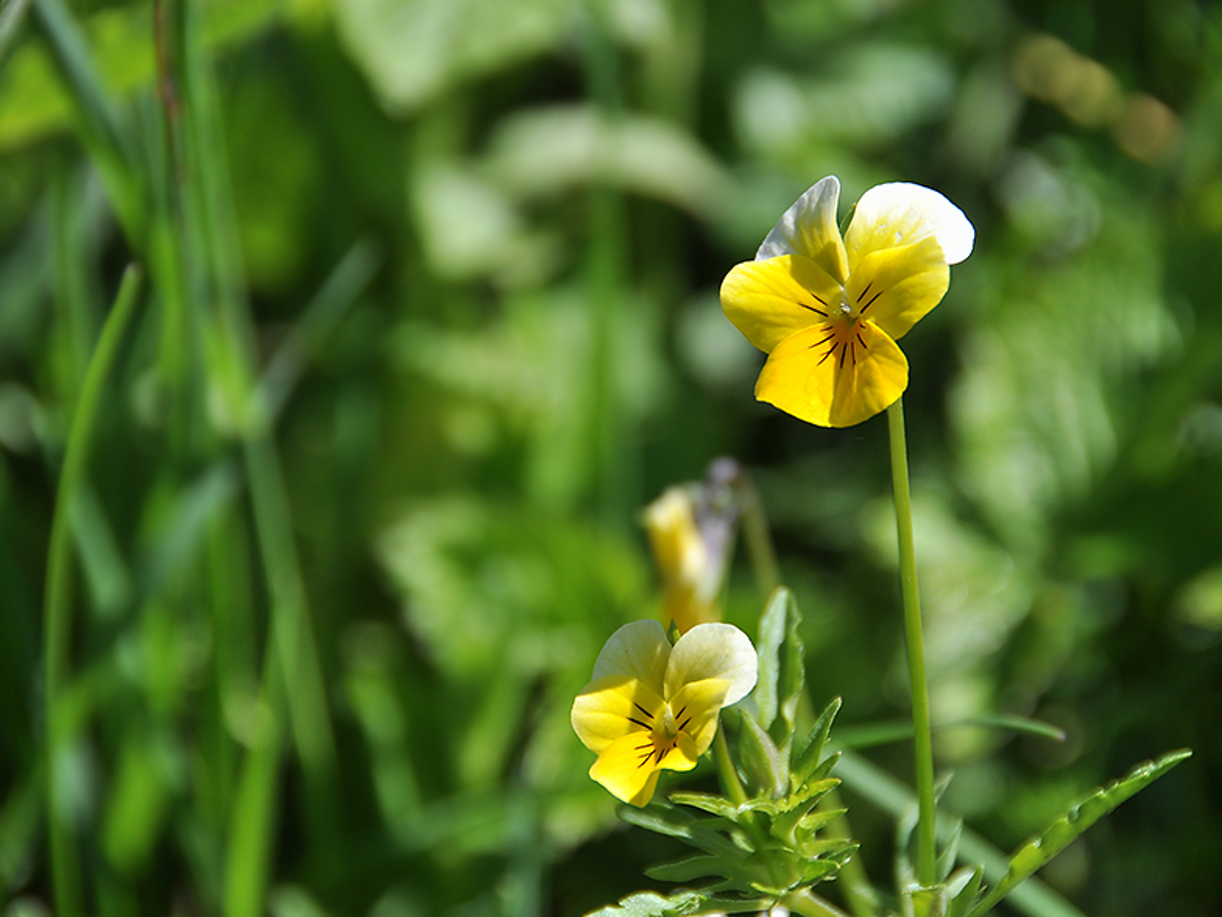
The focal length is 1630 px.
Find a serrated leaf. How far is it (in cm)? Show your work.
Pixel: (780, 666)
Endpoints: (781, 587), (781, 749)
Size in pixels = 749 − 587 = 162 px
Real size ≈ 1.6 cm
Depth = focal length × real size ÷ size in pixels = 1630 × 1.6 ÷ 162 = 16.1 cm
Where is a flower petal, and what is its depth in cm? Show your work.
Pixel: (836, 375)
Endpoints: (758, 390), (907, 365)
Size in pixels = √((907 − 758)² + (390 − 365)²) = 151 px
Real size ≈ 1.3 cm
Depth = focal length × real size ÷ size in pixels = 1630 × 1.3 ÷ 151 = 14.0 cm
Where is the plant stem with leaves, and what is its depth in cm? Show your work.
Pixel: (915, 643)
Endpoints: (897, 404), (929, 886)
Size in pixels = √((929 − 897)² + (886 − 404)²) = 483 px
Real size ≈ 4.2 cm
Depth = focal length × real size ÷ size in pixels = 1630 × 4.2 ÷ 483 = 14.2 cm
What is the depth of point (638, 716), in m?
0.15
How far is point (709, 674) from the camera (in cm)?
14.2
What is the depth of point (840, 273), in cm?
14.5
